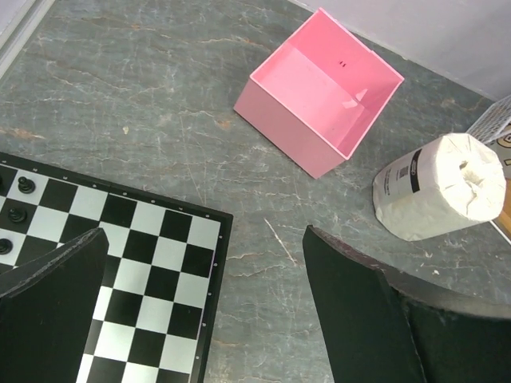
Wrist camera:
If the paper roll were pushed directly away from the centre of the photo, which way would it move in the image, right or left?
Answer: Right
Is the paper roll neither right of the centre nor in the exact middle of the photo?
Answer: No
